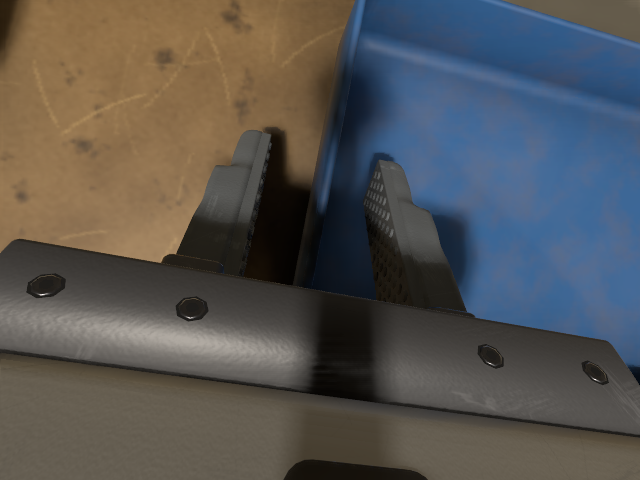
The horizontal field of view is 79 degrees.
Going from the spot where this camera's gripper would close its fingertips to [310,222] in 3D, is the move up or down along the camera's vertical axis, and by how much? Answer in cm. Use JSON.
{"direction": "down", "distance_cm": 2.1}

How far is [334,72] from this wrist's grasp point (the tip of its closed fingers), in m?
0.051

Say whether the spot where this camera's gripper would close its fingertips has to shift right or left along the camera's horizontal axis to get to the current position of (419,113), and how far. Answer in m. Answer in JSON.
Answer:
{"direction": "right", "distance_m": 0.048}

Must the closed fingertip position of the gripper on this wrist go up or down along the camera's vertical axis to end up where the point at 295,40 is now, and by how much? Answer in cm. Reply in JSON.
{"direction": "up", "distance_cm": 6.5}

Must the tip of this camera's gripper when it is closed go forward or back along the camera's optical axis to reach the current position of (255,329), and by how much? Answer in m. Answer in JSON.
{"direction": "back", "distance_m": 0.091}

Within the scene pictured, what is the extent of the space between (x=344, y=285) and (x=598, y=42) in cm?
14.4

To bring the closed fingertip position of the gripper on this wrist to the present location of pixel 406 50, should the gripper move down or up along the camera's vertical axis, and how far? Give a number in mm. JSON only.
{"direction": "up", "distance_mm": 62}

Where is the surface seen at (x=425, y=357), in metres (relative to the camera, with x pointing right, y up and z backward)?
(0.017, -0.019, -0.063)

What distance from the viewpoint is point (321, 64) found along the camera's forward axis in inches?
7.14

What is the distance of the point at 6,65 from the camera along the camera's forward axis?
0.528 feet

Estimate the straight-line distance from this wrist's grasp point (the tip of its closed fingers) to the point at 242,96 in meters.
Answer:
0.057

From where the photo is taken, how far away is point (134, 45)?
0.169 m

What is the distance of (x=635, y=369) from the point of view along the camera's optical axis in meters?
0.199

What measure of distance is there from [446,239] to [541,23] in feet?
0.311

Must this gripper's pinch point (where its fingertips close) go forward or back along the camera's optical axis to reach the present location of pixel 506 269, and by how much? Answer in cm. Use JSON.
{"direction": "forward", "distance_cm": 3.9}

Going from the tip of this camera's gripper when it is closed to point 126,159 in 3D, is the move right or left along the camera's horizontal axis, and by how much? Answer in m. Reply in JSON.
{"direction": "left", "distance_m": 0.084}

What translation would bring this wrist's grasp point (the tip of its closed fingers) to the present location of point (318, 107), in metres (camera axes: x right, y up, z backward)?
(-0.001, 0.034, -0.030)

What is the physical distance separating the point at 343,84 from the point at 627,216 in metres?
0.170

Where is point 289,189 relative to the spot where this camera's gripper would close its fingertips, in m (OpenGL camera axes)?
(-0.014, -0.004, -0.027)

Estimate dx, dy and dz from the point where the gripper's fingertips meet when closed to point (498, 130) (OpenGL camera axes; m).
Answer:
(0.088, 0.026, -0.041)
